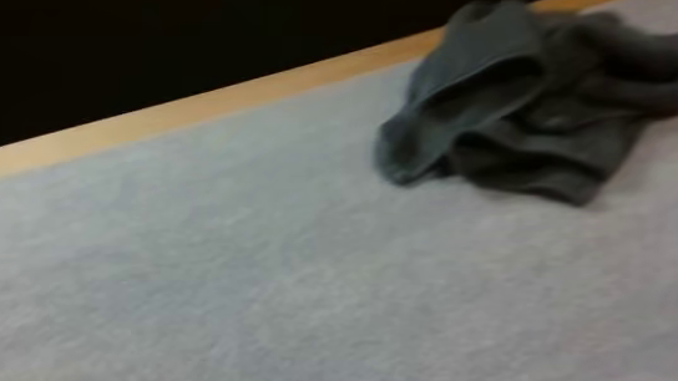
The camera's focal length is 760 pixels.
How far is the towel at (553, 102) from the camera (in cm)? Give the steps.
Real span ≈ 21.7 cm
Opposite edges: (407, 87), (674, 116)
Span in the image = √((674 − 407)² + (116 − 87)²) = 269 px
Distance from the camera = focal length × real span ÷ span in the image = 760 × 21.7 ÷ 269 = 61.3 cm
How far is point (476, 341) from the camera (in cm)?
45.7
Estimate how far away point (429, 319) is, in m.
0.48
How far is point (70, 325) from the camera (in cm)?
50.0
